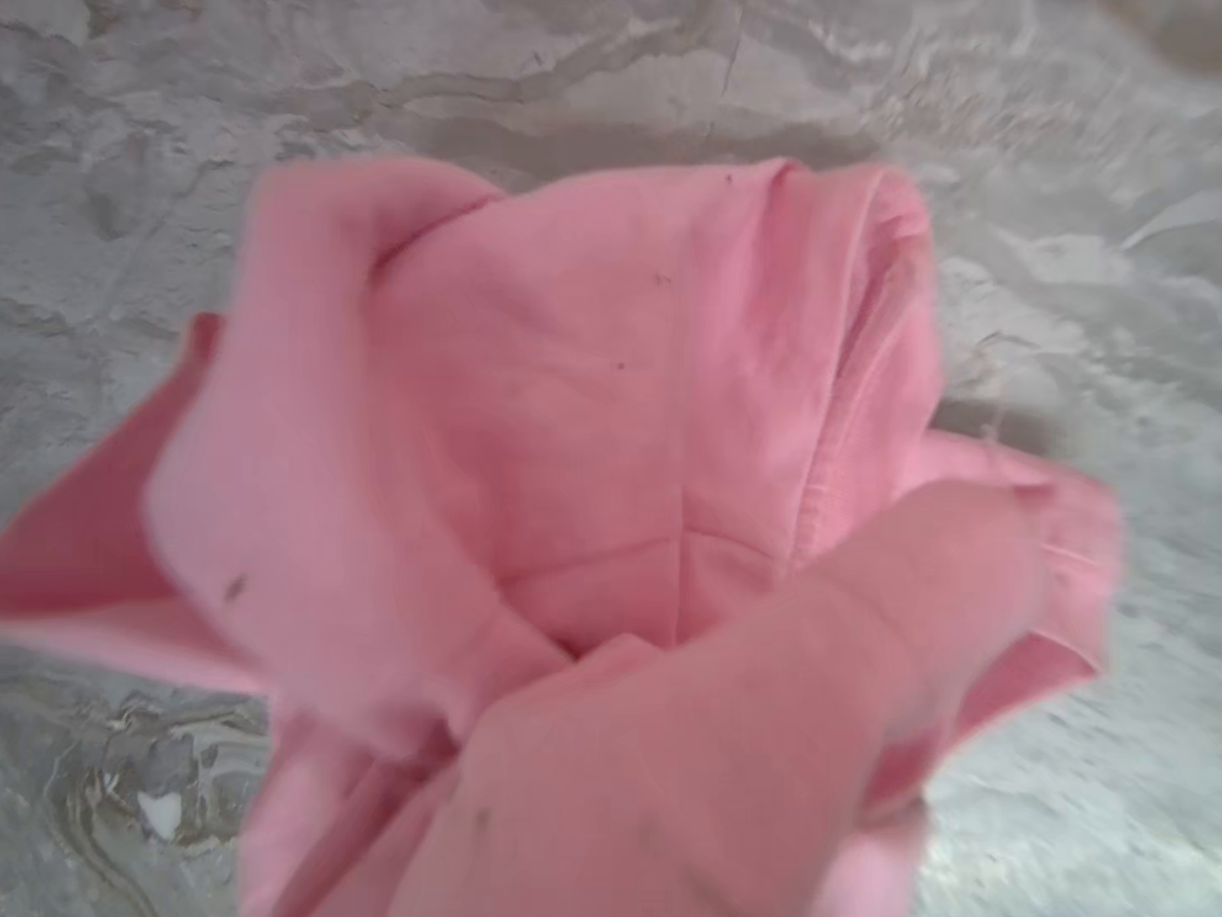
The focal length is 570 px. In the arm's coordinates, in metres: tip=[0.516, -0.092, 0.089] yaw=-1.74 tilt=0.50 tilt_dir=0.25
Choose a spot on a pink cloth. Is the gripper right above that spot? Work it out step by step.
Pink cloth: pixel (700, 729)
Spot straight below the gripper: (725, 618)
Offset right in the image ≈ 0.010 m, ignoring height (the point only appears left of the landing spot because of the viewpoint)
Offset up in the image ≈ 0.019 m, ignoring height (the point only appears below the landing spot because of the viewpoint)
Image right, in the arm's axes = (cos(yaw), sin(yaw)) = (cos(-1.74), sin(-1.74)) = (-0.168, -0.986)
Image up, in the arm's axes = (-sin(yaw), cos(yaw)) = (0.986, -0.168)
Move = offset right × image right + offset up × image up = 0.010 × (-0.168, -0.986) + 0.019 × (0.986, -0.168) = (0.017, -0.013) m
Target = tip + move = (0.516, -0.092) + (0.017, -0.013) = (0.533, -0.105) m
Distance to move = √(0.017² + (-0.013)²) = 0.021 m
Lined up (within 0.02 m)? 0.021 ≥ 0.02, so no
